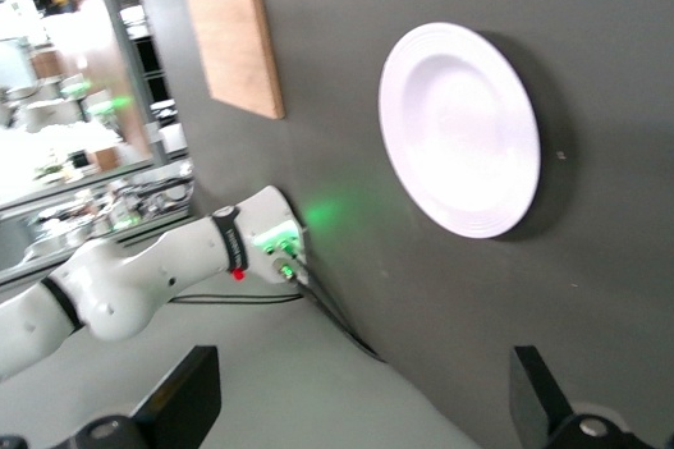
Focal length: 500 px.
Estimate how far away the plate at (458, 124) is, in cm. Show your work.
Real span ≈ 21.3 cm
Edges: (410, 31), (509, 228)
Apparent span = √((509 - 410)² + (228 - 31)²) = 220 px
Distance = focal length · real span / apparent span = 500 · 21.3 / 220 = 48.4 cm
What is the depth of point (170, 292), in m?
0.849
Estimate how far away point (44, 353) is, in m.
0.752
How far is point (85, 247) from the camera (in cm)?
82.3
